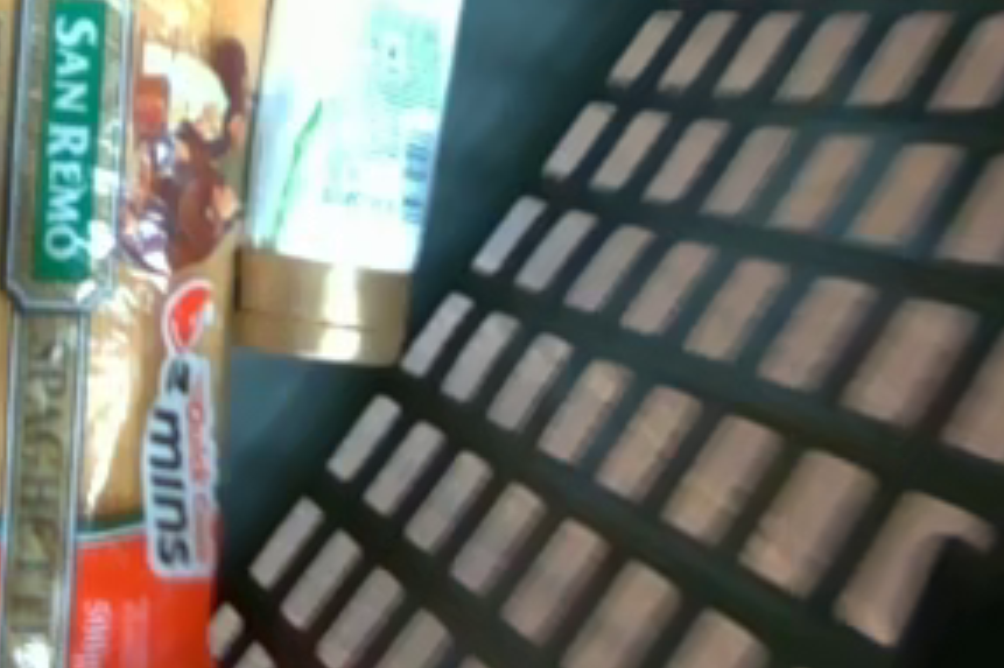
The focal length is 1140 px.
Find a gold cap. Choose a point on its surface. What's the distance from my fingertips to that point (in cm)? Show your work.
Where the fingertips would meet: pixel (337, 597), depth ~ 9.5 cm
Gold cap: pixel (316, 313), depth ~ 29.3 cm
Ahead = object depth - fingertip depth = 29.3 - 9.5 = 19.8 cm
Right of the fingertips ~ -0.7 cm
Down from the fingertips ~ -0.4 cm
Total distance = sqrt(ahead**2 + right**2 + down**2) = sqrt(19.8**2 + (-0.7)**2 + (-0.4)**2) = 19.8 cm
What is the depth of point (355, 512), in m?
0.305
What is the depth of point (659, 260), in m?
0.282
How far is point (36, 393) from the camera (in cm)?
26.0
